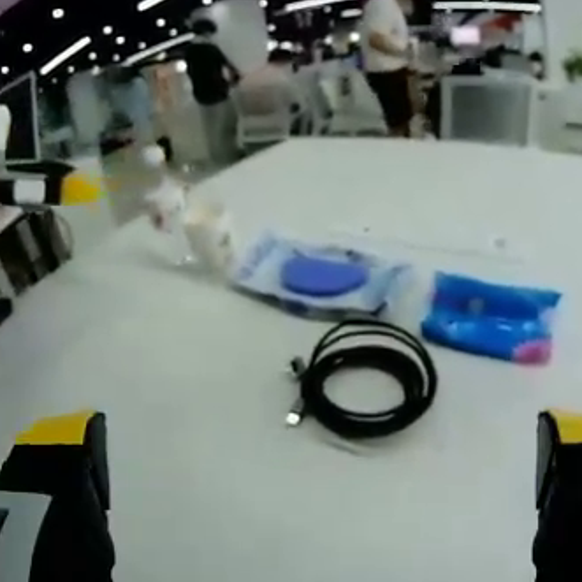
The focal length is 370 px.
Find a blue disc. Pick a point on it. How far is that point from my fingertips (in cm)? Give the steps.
Where the fingertips would meet: at (349, 406), depth ≈ 12.8 cm
Blue disc: at (305, 275), depth ≈ 44.2 cm
Ahead = object depth − fingertip depth = 44.2 − 12.8 = 31.4 cm
Right of the fingertips ≈ -2.7 cm
Down from the fingertips ≈ -3.1 cm
Straight-line distance = √(ahead² + right² + down²) = √(31.4² + (-2.7)² + (-3.1)²) = 31.7 cm
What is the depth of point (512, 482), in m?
0.196
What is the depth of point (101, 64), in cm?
438.7
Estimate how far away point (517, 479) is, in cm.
19.7
